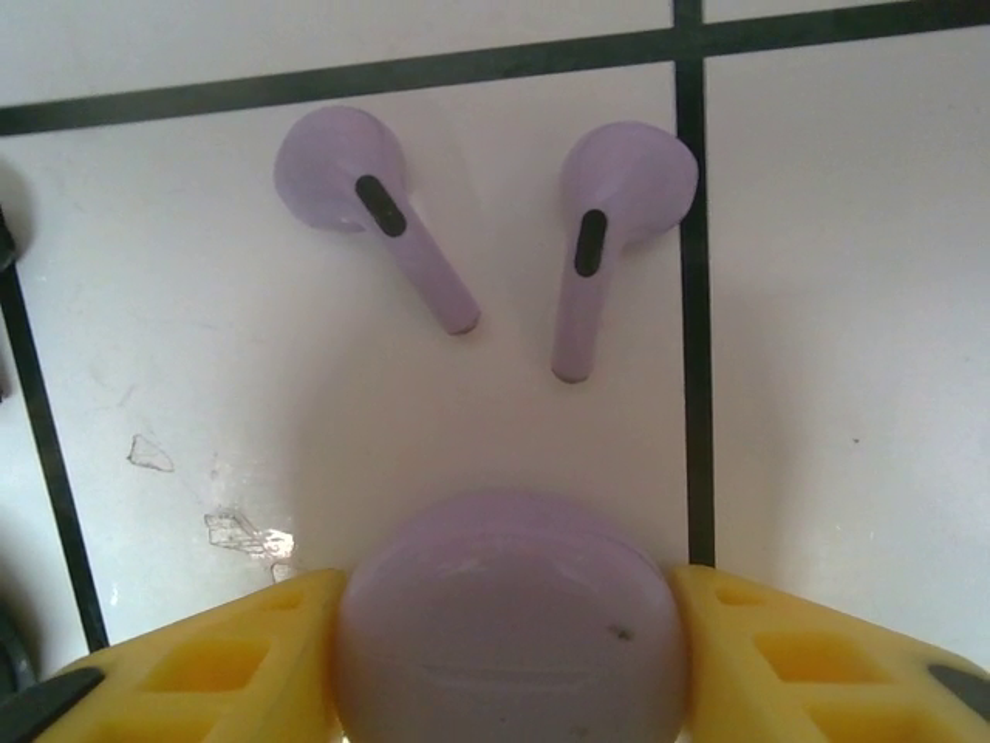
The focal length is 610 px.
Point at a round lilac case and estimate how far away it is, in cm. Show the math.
Location: (506, 619)
Endpoints: (339, 616), (678, 616)
Apparent size = 678 − 339 = 339 px
Physical size ≈ 4.3 cm
Depth = focal length × physical size / apparent size = 610 × 4.3 / 339 = 7.7 cm
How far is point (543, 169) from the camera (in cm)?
8.2
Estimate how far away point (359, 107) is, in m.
0.08
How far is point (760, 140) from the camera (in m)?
0.08
